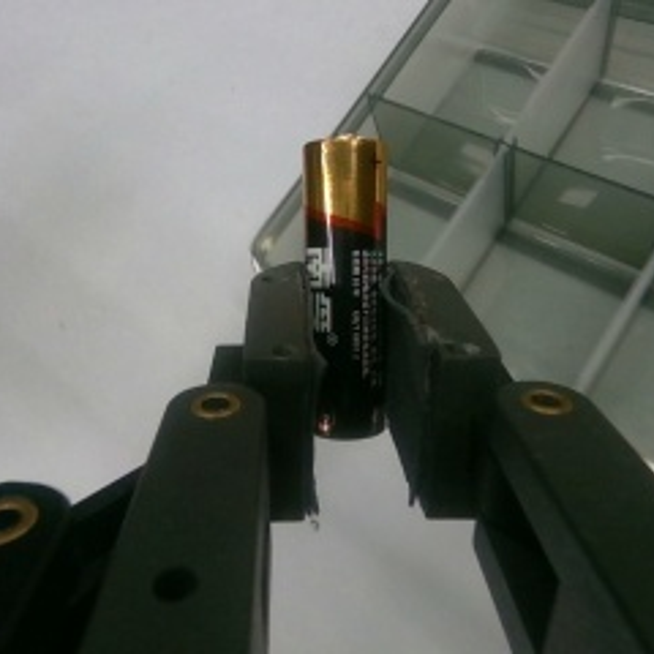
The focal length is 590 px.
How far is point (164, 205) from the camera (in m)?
0.254
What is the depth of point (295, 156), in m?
0.242
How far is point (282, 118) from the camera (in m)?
0.252
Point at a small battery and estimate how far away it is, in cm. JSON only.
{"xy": [344, 159], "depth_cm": 8.8}
